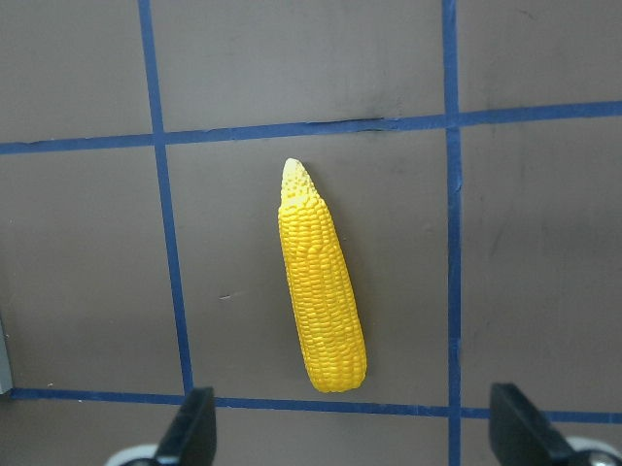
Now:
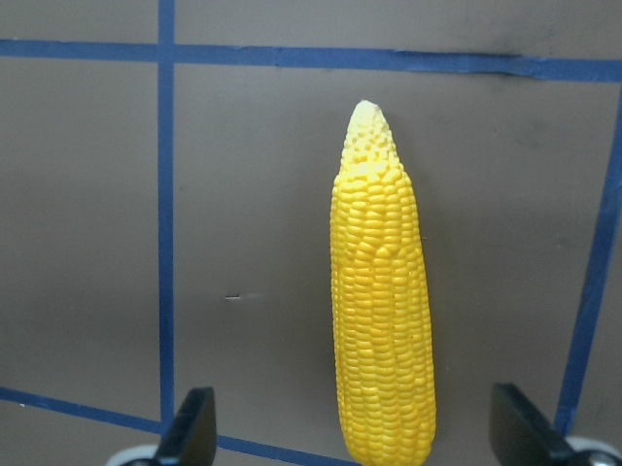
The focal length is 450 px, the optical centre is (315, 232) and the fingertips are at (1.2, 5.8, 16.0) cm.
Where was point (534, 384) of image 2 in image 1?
[430, 324]
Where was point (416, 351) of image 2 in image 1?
[343, 310]
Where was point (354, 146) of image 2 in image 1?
[286, 187]
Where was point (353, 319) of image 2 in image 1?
[301, 295]
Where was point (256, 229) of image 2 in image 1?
[234, 248]
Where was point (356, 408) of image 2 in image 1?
[311, 353]
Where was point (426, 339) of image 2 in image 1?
[349, 302]
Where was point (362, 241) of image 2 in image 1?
[299, 245]
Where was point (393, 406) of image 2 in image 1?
[333, 346]
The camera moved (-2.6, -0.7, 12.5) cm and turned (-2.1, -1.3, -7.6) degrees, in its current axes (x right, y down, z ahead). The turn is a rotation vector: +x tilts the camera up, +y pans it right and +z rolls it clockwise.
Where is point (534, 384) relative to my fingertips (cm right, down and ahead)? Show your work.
Same point in image 1: (430, 324)
Lens distortion: small
With the camera's turn undone = (430, 324) rotated by (2.1, 1.3, 7.6) degrees = (428, 322)
Parallax in x = 428 - 534 = -106 px
Pixels from centre = 428 - 315 = 113 px
Depth = (focal length * move right - pixels from centre * move ahead) / parallax = (450 * (-2.6) - 113 * 12.5) / (-106) = (-1170 - 1412.5) / (-106) = -2582.5 / (-106) = 24.4 cm
Right of the camera = (x - centre x) * depth / focal length = (534 - 315) * 24.4 / 450 = 11.9 cm
Down from the camera = (y - centre y) * depth / focal length = (384 - 232) * 24.4 / 450 = 8.2 cm
From the fingertips = (right, down, depth) - fingertips = (11.9, 8.2, 24.4) - (1.2, 5.8, 16.0) = (10.7, 2.4, 8.4) cm
Between the fingers? no
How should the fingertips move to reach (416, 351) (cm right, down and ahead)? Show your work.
Same point in image 1: (343, 310)
Lens distortion: small
With the camera's turn undone = (343, 310) rotated by (2.1, 1.3, 7.6) degrees = (344, 297)
Parallax in x = 344 - 416 = -72 px
Pixels from centre = 344 - 315 = 29 px
Depth = (focal length * move right - pixels from centre * move ahead) / parallax = (450 * (-2.6) - 29 * 12.5) / (-72) = (-1170 - 362.5) / (-72) = -1532.5 / (-72) = 21.3 cm
Right of the camera = (x - centre x) * depth / focal length = (416 - 315) * 21.3 / 450 = 4.8 cm
Down from the camera = (y - centre y) * depth / focal length = (351 - 232) * 21.3 / 450 = 5.6 cm
From the fingertips = (right, down, depth) - fingertips = (4.8, 5.6, 21.3) - (1.2, 5.8, 16.0) = (3.6, -0.2, 5.3) cm
Between the fingers? no
